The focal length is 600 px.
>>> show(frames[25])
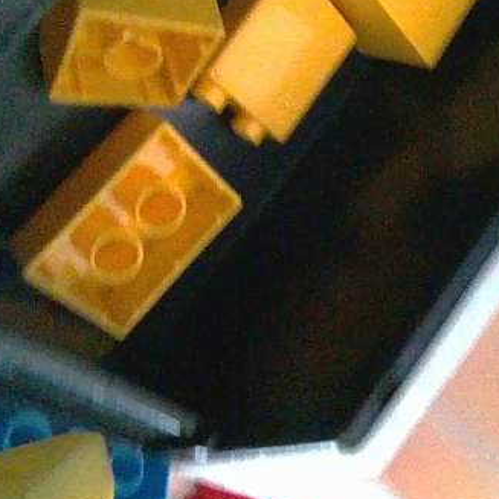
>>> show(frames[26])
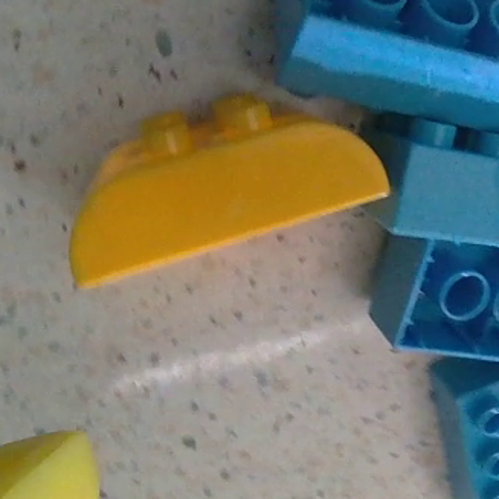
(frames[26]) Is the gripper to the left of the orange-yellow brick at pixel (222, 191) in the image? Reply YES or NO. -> NO.
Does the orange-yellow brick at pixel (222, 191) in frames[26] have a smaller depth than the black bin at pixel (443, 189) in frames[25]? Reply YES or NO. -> YES.
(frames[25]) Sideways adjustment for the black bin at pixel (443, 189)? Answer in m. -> Right 0.032 metres.
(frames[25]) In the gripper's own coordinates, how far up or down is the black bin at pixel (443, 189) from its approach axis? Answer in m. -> Up 0.012 metres.
